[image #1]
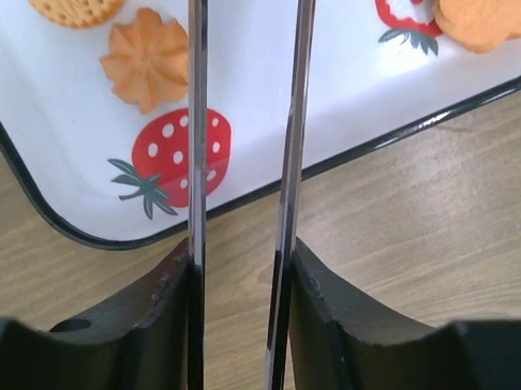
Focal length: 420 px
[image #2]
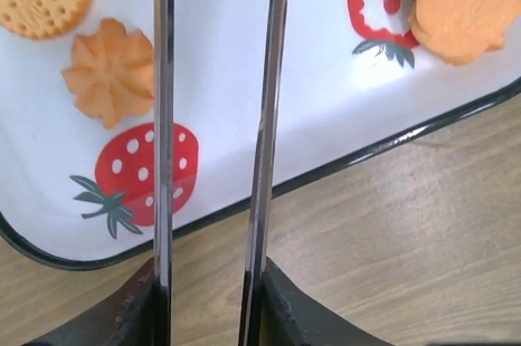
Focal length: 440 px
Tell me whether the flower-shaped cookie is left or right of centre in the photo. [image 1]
Left.
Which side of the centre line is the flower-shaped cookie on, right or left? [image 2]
Left.
